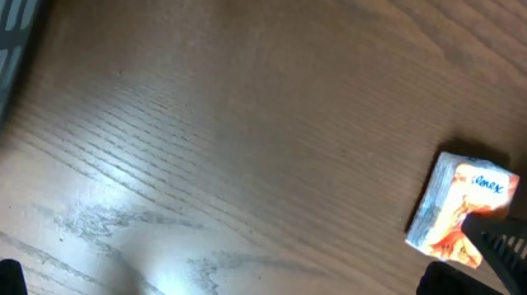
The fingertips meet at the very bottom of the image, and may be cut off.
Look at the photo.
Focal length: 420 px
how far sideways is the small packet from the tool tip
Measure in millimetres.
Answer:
174mm to the right
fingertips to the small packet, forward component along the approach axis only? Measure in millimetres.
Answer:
167mm
